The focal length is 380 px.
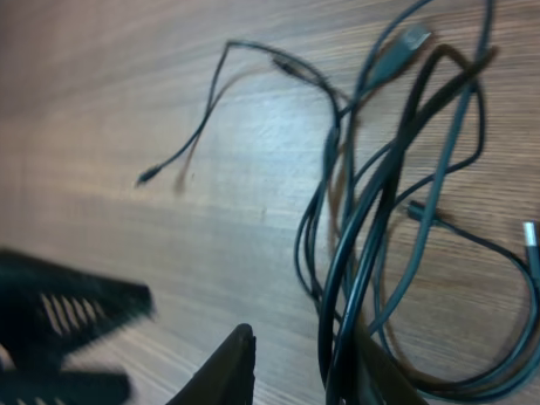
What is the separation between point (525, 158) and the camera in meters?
0.201

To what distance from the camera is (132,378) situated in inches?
16.03

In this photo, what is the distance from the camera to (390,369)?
0.221 feet

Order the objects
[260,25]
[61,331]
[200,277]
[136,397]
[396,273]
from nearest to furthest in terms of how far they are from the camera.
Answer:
1. [61,331]
2. [396,273]
3. [260,25]
4. [200,277]
5. [136,397]

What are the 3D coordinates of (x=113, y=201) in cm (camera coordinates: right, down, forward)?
(-17.7, -0.1, 44.7)

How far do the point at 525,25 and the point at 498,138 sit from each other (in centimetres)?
6.6

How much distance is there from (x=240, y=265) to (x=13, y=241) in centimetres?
45.8

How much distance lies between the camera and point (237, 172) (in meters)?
0.333

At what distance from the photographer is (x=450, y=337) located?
0.221 metres

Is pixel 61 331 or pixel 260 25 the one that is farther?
pixel 260 25

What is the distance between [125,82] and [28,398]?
1.265 ft

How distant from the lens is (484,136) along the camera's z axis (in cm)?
21.5

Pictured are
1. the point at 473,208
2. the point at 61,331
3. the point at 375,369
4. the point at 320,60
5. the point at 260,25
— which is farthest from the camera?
the point at 260,25

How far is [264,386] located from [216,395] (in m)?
0.270

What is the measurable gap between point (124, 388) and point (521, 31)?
0.265m

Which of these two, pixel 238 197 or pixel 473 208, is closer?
pixel 473 208

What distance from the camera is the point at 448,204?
0.226 meters

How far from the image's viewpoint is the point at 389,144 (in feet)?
0.820

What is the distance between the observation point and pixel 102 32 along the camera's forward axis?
0.484m

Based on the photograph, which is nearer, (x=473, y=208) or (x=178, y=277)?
(x=473, y=208)

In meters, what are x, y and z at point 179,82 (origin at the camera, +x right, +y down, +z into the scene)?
(-0.089, -0.120, 0.388)

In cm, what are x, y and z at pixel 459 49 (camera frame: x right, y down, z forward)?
(11.8, -9.5, 22.6)

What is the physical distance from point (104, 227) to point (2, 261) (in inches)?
11.01
